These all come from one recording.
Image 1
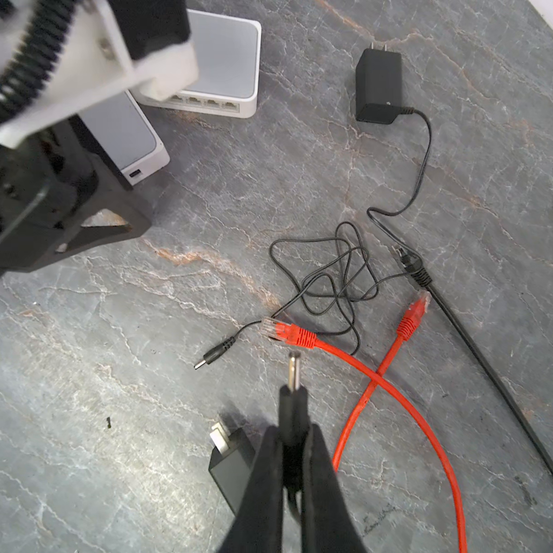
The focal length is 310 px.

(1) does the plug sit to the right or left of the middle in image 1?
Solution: right
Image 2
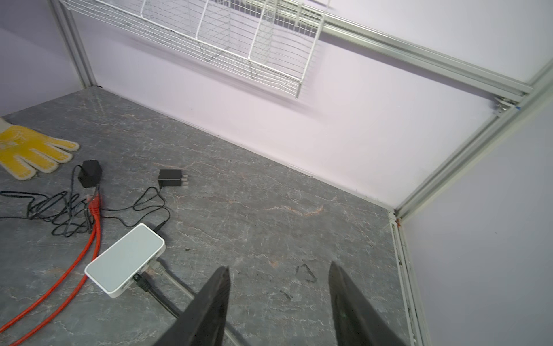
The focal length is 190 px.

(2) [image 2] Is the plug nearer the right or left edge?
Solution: left
